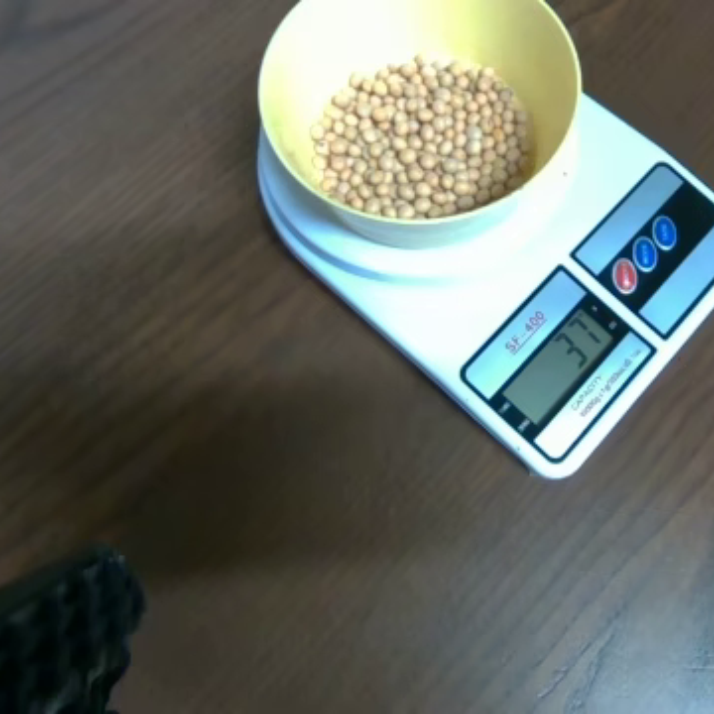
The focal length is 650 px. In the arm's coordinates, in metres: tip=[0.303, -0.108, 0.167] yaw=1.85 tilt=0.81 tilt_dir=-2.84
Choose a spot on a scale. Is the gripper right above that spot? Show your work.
Scale: at (542, 314)
Spot straight below the gripper: (447, 593)
Error right in the image ≈ 0.039 m
Error up in the image ≈ 0.111 m
Image right, in the arm's axes = (cos(yaw), sin(yaw)) = (cos(1.85), sin(1.85)) = (-0.276, 0.961)
Image up, in the arm's axes = (-sin(yaw), cos(yaw)) = (-0.961, -0.276)
Move = error right × image right + error up × image up = 0.039 × (-0.276, 0.961) + 0.111 × (-0.961, -0.276) = (-0.117, 0.007) m
Target = tip + move = (0.303, -0.108) + (-0.117, 0.007) = (0.186, -0.101) m
Length of the move = √((-0.117)² + 0.007²) = 0.117 m
Lined up (within 0.02 m)? 0.117 ≥ 0.02, so no
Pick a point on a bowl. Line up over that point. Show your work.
Bowl: at (340, 38)
Spot straight below the gripper: (447, 593)
Error right in the image ≈ -0.046 m
Error up in the image ≈ 0.214 m
Image right, in the arm's axes = (cos(yaw), sin(yaw)) = (cos(1.85), sin(1.85)) = (-0.276, 0.961)
Image up, in the arm's axes = (-sin(yaw), cos(yaw)) = (-0.961, -0.276)
Move = error right × image right + error up × image up = -0.046 × (-0.276, 0.961) + 0.214 × (-0.961, -0.276) = (-0.193, -0.103) m
Target = tip + move = (0.303, -0.108) + (-0.193, -0.103) = (0.110, -0.211) m
Length of the move = √((-0.193)² + (-0.103)²) = 0.219 m
Lined up to begin with (within 0.02 m)? 0.219 ≥ 0.02, so no
